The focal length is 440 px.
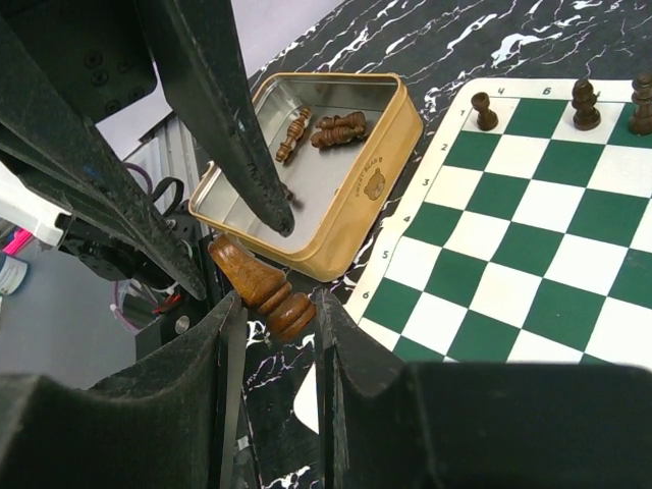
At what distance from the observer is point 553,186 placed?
32.6 centimetres

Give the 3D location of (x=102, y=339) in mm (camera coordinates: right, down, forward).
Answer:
(-272, 116, 519)

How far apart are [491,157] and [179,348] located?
0.331 m

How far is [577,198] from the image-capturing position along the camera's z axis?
313mm

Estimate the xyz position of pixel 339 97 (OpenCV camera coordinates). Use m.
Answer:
(0.014, -0.154, 0.466)

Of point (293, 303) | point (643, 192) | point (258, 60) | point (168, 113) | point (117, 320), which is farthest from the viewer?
point (168, 113)

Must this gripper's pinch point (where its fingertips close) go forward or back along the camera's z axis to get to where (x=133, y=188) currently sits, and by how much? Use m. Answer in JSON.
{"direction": "back", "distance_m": 0.031}

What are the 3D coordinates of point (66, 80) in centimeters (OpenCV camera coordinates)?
(-8.0, -5.1, 13.2)

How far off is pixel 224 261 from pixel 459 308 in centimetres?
22.9

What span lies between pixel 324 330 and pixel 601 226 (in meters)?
0.266

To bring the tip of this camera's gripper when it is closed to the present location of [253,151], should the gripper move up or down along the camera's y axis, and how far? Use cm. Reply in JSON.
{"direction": "up", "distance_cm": 4.6}

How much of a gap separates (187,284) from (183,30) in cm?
7.2

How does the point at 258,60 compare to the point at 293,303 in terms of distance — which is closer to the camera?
the point at 293,303

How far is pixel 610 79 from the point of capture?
1.123 ft

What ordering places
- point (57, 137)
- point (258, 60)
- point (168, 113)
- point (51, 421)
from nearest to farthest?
point (51, 421), point (57, 137), point (258, 60), point (168, 113)

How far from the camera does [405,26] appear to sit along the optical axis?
49.5cm

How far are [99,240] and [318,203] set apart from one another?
0.205 metres

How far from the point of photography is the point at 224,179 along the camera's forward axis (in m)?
0.478

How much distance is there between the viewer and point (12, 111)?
0.312 ft

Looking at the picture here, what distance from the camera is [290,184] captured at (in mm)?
472

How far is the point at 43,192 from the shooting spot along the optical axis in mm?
147

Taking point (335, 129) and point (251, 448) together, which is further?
point (335, 129)

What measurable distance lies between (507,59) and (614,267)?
0.709 feet

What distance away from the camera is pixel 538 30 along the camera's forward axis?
15.71 inches

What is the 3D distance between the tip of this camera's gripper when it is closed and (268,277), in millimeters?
20

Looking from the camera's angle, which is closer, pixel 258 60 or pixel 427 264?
pixel 427 264

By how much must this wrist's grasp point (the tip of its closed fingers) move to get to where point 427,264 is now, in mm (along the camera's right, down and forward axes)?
(94, -4, 198)
